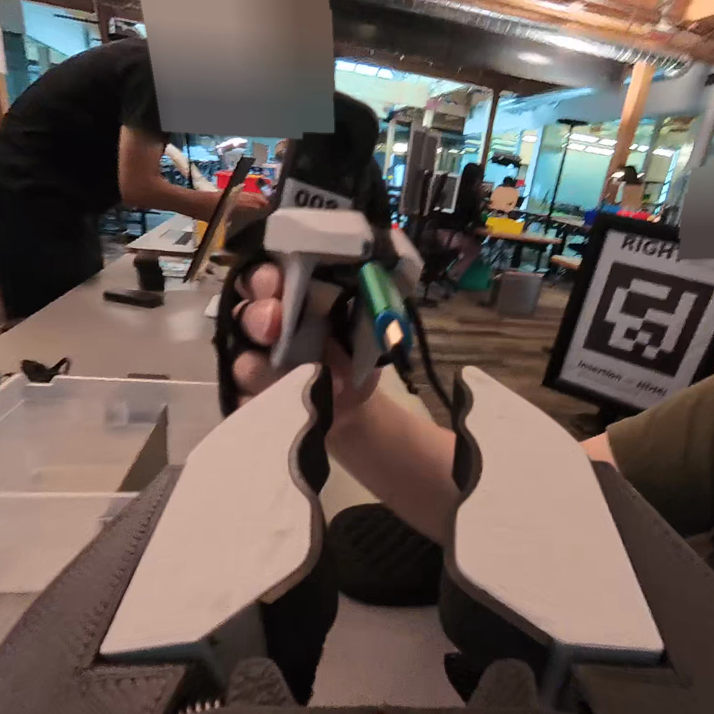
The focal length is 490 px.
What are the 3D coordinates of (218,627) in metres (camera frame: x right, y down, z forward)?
(-0.018, 0.036, 0.063)

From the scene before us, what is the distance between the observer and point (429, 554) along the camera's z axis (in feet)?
1.431

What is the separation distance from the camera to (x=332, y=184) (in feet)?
0.945

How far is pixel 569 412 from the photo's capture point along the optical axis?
261.9cm

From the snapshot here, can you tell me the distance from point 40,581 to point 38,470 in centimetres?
18.9

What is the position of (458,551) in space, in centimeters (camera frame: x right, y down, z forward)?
(1.6, 3.0, 7.1)

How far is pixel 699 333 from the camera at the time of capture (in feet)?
2.372

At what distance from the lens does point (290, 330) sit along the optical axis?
18.6 cm

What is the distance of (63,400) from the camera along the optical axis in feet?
1.775

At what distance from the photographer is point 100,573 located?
73 millimetres

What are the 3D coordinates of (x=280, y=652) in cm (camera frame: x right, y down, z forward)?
(-1.1, 4.4, 6.9)

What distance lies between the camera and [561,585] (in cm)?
6.5

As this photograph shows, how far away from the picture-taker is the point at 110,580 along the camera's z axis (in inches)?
2.81
